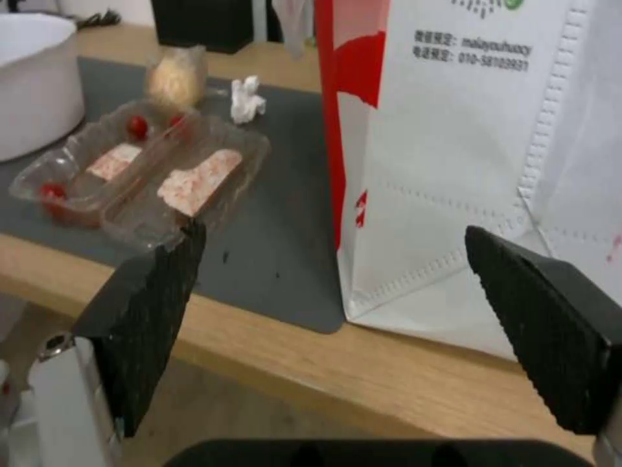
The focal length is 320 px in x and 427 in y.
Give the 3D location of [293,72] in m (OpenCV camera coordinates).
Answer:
(-0.037, -0.245, 0.642)

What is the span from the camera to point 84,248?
312 millimetres

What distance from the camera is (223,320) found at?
0.26 m

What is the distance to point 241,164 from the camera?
0.41 meters

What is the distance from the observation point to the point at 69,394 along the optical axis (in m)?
0.06

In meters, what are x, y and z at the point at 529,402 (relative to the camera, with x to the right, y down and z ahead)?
(0.160, 0.094, 0.229)

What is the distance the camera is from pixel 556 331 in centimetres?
8.0

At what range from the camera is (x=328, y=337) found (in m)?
0.25

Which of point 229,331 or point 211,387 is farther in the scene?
point 211,387

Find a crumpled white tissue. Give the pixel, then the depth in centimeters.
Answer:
(246, 99), 48.6 centimeters

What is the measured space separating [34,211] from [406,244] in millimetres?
391

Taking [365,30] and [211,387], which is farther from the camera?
[211,387]

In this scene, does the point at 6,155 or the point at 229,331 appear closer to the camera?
the point at 229,331

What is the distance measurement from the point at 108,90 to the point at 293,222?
0.46 metres

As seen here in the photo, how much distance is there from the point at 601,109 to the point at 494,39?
60mm

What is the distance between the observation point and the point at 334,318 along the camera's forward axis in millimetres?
263

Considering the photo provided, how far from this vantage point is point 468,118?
179mm

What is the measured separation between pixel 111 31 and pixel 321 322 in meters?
0.89

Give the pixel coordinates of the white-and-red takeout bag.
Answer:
(453,162)
